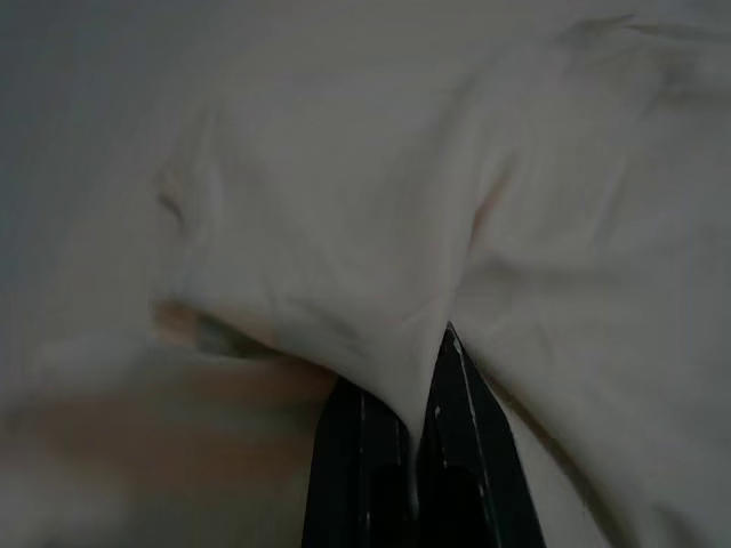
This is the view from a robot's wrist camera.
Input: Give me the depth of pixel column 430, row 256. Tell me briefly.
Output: It's 9.7 centimeters away.
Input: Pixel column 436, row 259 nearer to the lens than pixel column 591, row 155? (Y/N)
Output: Y.
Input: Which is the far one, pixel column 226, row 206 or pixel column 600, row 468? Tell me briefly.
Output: Pixel column 226, row 206 is further away.
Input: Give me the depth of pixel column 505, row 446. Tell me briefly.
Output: Approximately 6.6 centimeters.
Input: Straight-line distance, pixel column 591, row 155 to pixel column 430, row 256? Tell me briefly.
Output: approx 7.3 centimeters
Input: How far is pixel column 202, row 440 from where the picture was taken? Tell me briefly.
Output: I'd estimate 9.1 centimeters.
